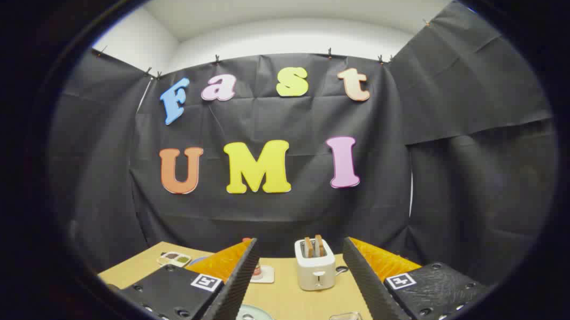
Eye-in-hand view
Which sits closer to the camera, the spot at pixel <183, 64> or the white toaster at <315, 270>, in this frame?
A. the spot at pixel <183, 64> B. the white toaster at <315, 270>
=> B
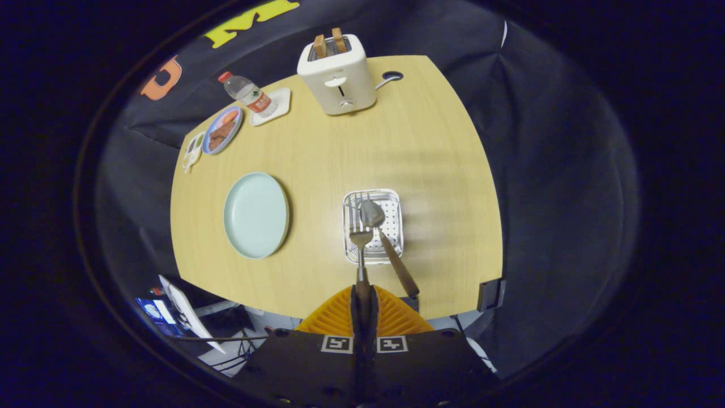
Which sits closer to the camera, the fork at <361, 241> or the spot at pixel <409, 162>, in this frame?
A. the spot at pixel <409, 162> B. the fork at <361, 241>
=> B
